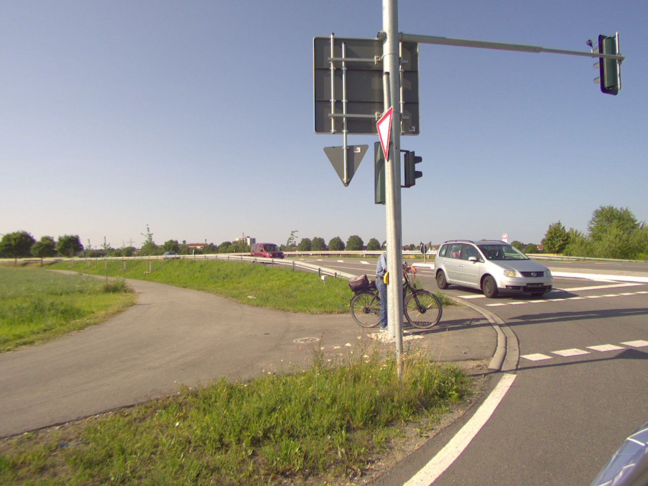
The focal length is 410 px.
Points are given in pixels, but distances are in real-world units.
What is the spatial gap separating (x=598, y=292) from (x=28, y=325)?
15474mm

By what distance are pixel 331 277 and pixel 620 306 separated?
11.2 m

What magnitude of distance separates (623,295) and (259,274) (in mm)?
19318

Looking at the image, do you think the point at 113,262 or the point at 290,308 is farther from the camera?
the point at 113,262

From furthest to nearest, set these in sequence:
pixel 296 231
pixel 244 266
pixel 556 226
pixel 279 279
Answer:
pixel 296 231, pixel 556 226, pixel 244 266, pixel 279 279

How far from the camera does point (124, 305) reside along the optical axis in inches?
546

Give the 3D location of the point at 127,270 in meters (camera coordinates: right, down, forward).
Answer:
(-30.81, 4.11, 62.68)

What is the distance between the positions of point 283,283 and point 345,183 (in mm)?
13242

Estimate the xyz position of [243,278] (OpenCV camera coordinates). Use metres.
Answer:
(-5.54, 2.32, 27.67)

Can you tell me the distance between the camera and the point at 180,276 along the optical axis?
132 ft

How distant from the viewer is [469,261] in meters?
12.7

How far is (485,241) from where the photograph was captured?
13.4 meters

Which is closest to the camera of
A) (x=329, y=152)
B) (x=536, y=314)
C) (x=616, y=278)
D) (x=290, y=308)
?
(x=329, y=152)

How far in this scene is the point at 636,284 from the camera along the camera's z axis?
13.9 metres

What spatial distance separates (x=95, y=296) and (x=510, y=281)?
1824cm

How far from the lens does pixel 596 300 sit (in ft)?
34.6

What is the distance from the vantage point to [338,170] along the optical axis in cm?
749

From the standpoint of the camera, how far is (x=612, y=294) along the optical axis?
11.4 m

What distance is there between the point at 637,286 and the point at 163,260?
53.7 meters

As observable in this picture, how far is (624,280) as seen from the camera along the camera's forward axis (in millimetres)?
15261

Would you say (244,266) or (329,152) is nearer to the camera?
(329,152)

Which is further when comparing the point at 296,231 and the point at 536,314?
the point at 296,231

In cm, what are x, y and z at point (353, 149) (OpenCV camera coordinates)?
(53, -165, 744)
